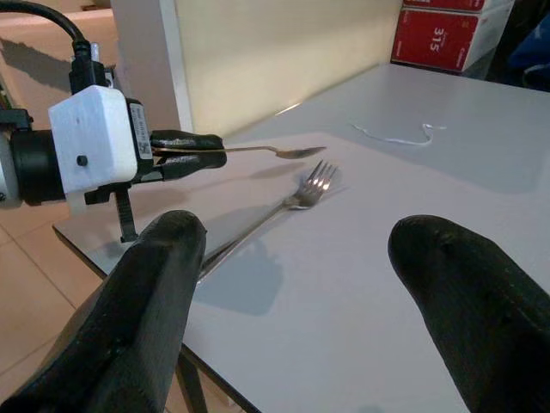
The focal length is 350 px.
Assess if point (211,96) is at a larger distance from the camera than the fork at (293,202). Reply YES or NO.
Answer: YES
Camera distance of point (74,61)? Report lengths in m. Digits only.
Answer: 0.176
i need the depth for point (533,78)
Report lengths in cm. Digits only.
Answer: 66.2
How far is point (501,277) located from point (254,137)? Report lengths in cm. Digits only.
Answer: 39.2
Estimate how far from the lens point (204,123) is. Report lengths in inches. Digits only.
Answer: 16.4
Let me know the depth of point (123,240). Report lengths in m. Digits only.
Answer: 0.235
